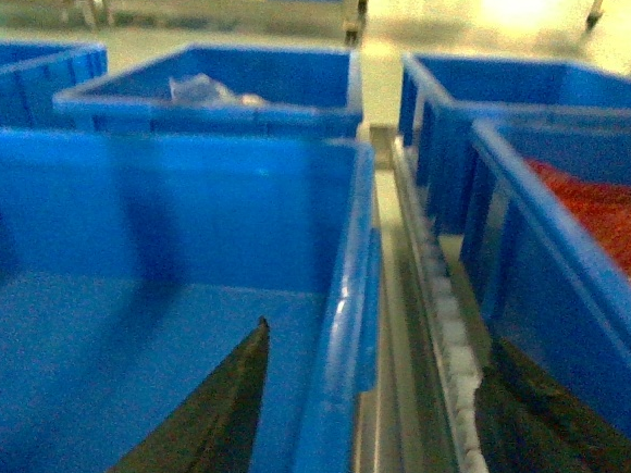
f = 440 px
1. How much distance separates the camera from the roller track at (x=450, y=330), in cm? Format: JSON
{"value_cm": 44.0}
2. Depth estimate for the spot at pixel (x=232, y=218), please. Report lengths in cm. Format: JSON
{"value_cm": 41.6}
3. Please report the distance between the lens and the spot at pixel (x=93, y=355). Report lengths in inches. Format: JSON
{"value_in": 15.0}
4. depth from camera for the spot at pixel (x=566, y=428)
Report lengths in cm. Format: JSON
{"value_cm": 6.9}
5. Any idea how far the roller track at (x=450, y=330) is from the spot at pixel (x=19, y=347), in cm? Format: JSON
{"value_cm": 40.5}
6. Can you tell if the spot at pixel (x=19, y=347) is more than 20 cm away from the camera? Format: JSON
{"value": true}
